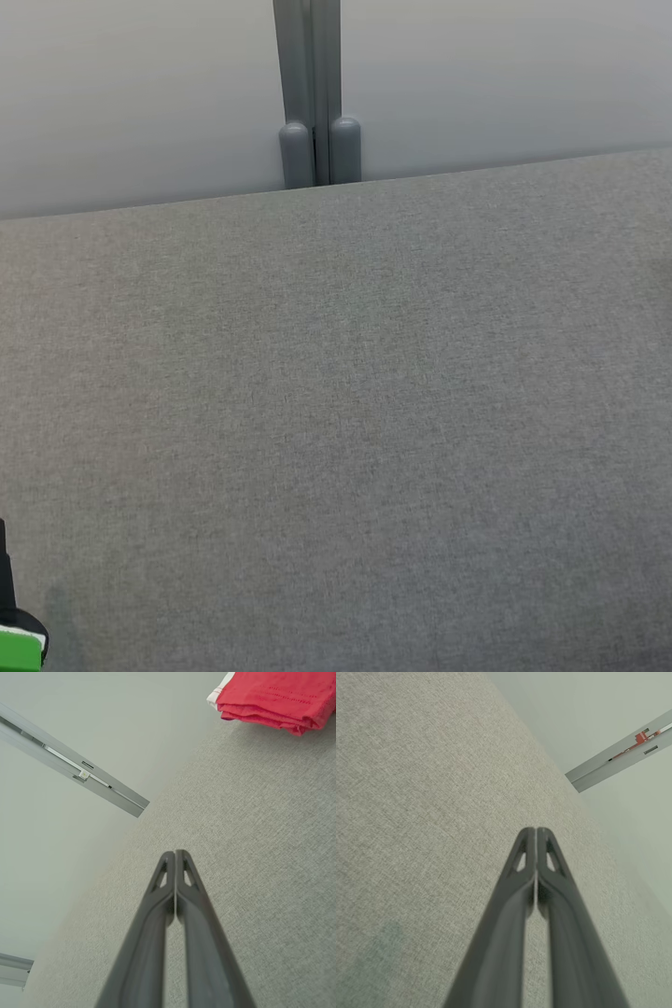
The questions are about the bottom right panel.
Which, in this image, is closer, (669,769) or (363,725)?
(363,725)

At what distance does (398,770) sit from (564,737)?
0.606 meters

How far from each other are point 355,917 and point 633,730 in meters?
0.711

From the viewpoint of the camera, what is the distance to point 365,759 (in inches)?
7.03

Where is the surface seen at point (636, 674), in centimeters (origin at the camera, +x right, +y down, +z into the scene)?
(30.0, -37.5, 56.3)

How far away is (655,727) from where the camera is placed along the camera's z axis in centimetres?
62.4

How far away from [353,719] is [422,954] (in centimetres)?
15.6

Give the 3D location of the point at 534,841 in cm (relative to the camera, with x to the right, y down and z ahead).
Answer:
(1.1, 0.1, 9.3)

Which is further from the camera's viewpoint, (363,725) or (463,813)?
(463,813)

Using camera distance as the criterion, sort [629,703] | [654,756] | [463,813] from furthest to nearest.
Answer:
[654,756], [629,703], [463,813]

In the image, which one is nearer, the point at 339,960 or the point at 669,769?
the point at 339,960

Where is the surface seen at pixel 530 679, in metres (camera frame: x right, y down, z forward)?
(0.064, -0.393, 0.636)

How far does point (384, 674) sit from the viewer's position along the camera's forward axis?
219 mm

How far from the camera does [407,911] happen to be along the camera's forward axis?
0.165 meters

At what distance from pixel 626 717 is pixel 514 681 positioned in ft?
0.955

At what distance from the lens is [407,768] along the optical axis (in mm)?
199

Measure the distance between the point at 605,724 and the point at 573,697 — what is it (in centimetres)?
10.5

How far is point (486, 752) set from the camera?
0.278 metres

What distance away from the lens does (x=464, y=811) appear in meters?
0.223

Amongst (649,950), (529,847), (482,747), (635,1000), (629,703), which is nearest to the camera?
(529,847)

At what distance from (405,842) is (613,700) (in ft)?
2.098

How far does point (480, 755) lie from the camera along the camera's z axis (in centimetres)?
26.7

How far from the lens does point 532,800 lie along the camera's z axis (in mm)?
306
